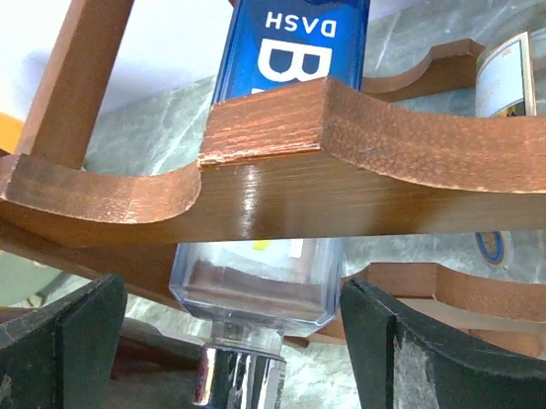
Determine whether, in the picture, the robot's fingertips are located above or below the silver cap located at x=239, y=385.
Above
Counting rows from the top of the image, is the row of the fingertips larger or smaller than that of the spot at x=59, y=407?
Smaller
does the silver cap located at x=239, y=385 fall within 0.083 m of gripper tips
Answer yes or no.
Yes
